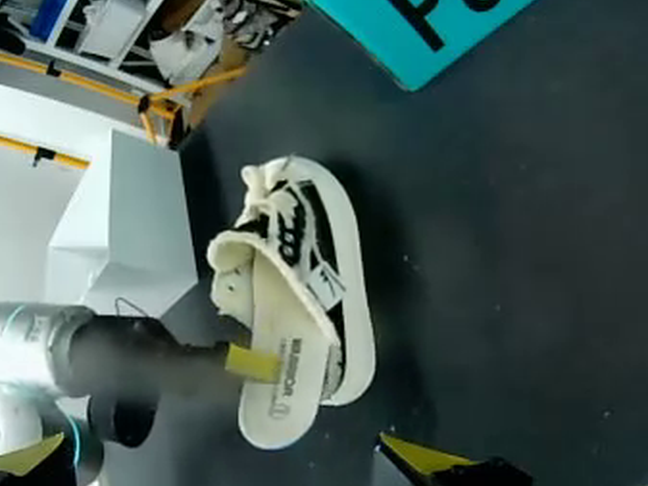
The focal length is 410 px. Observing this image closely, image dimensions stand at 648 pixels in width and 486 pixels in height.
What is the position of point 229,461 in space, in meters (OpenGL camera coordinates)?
(-0.102, -0.257, -0.418)

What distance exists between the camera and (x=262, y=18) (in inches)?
64.95

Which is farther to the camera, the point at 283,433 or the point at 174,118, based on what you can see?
the point at 174,118

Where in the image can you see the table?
(608, 231)

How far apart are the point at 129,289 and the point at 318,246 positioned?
0.317 m

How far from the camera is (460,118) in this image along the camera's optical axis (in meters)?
0.350

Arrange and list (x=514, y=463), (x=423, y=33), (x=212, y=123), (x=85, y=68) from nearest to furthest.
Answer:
(x=514, y=463)
(x=423, y=33)
(x=212, y=123)
(x=85, y=68)

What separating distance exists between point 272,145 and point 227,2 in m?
1.573

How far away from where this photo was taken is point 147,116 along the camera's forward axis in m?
2.075

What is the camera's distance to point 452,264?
0.322 metres

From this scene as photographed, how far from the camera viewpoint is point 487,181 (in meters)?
0.319

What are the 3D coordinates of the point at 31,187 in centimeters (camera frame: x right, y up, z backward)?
(-136.5, 32.2, -157.3)

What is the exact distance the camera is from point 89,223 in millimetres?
720

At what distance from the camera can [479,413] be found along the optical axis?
270mm

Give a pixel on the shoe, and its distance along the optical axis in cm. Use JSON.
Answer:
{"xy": [310, 298], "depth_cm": 30.0}

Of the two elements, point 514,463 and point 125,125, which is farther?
point 125,125

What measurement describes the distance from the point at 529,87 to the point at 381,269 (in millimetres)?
220

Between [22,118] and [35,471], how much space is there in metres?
2.276

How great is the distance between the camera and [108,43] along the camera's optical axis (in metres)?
1.891
